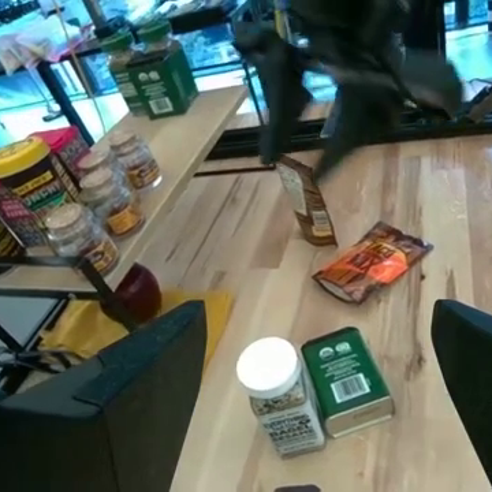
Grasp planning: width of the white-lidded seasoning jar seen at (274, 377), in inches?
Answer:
~1.8 inches
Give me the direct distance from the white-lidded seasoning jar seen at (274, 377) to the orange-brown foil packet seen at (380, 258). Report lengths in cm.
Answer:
~24.0 centimeters
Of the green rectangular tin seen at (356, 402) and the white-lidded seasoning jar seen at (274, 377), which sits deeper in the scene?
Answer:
The green rectangular tin
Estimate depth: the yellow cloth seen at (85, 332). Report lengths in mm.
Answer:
~536 millimeters
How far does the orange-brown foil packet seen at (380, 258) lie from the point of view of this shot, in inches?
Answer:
~19.7 inches
